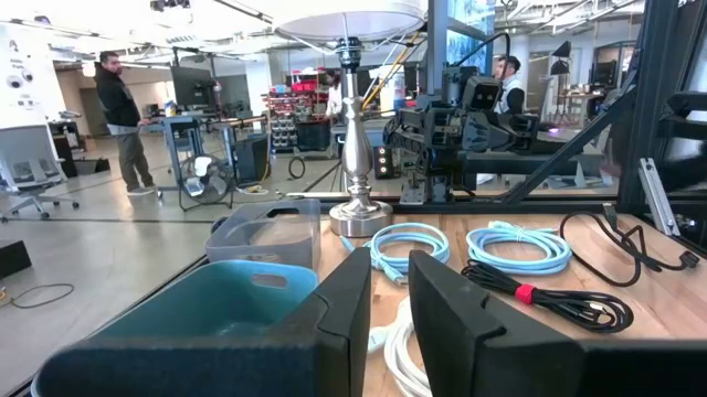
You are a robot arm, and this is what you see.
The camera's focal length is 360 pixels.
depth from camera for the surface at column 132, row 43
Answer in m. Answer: About 4.555 m.
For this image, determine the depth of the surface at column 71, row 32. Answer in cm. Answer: About 437.9 cm.
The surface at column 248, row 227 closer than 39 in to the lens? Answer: Yep.
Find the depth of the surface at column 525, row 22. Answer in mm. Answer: About 3974 mm.
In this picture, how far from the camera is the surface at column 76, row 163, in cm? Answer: About 481.9 cm.
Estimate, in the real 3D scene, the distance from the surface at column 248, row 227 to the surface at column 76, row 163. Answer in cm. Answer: About 560.0 cm.
